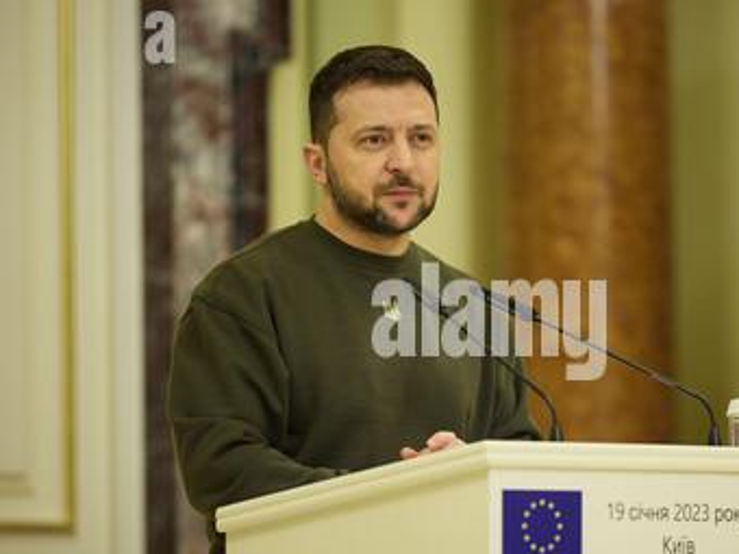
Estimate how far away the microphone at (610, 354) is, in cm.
549.6
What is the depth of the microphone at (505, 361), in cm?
635.9
